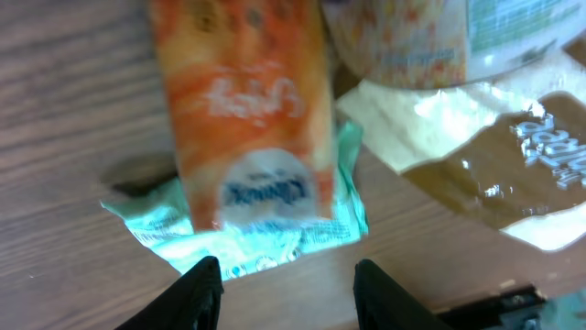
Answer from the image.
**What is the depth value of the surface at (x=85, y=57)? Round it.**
The surface at (x=85, y=57) sits about 11 centimetres away.

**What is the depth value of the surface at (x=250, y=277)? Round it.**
The surface at (x=250, y=277) sits about 22 centimetres away.

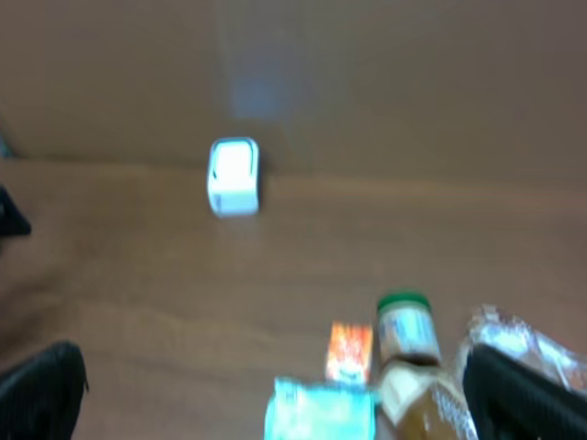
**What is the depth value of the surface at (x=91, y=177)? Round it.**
The surface at (x=91, y=177) sits about 89 centimetres away.

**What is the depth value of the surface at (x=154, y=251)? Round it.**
The surface at (x=154, y=251) sits about 68 centimetres away.

